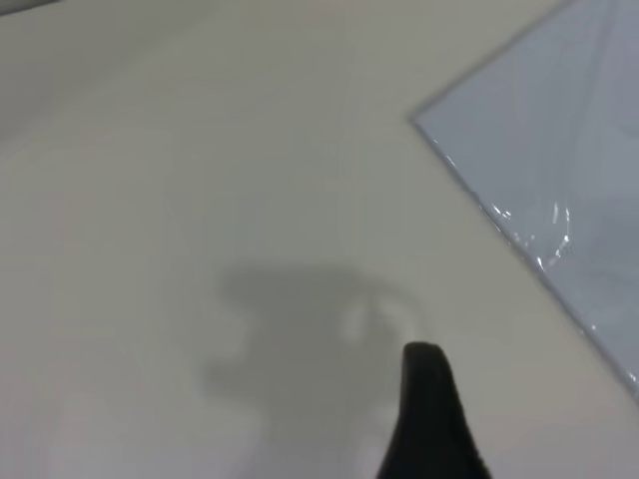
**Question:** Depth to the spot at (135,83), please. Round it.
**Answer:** About 48 cm

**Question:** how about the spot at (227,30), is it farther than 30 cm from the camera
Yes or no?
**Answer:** Yes

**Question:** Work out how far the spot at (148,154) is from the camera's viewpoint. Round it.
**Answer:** About 47 cm

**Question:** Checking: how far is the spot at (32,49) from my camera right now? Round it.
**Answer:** About 48 cm

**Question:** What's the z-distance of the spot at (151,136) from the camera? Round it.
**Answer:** About 47 cm

